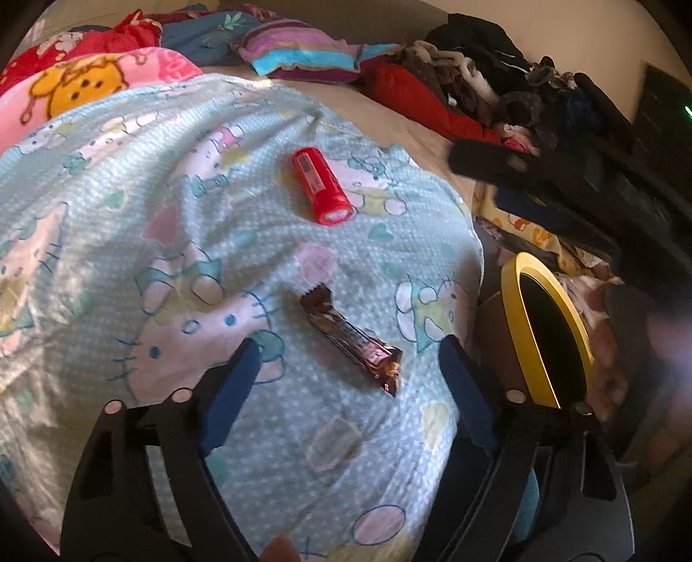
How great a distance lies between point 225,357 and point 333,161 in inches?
9.84

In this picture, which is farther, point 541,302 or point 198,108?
point 541,302

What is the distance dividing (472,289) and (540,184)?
214 mm

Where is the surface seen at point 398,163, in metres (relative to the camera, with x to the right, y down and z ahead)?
(0.072, -0.152, 0.335)

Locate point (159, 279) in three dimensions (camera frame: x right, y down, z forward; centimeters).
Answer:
(-11.9, 0.3, 14.0)

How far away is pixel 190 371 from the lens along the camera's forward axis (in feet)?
0.38

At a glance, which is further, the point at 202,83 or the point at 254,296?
the point at 202,83

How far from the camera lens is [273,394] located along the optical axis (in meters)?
0.13

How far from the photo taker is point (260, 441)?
0.11 meters

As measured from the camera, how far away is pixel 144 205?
6.46 inches

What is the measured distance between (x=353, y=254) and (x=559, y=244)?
3.085 ft

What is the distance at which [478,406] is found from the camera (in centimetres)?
7.3

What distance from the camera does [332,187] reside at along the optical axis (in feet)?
0.76

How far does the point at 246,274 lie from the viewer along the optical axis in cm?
16.7

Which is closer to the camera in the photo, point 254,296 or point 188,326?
point 188,326

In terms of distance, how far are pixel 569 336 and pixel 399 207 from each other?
1.158 ft

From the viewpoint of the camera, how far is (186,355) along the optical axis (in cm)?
11.9
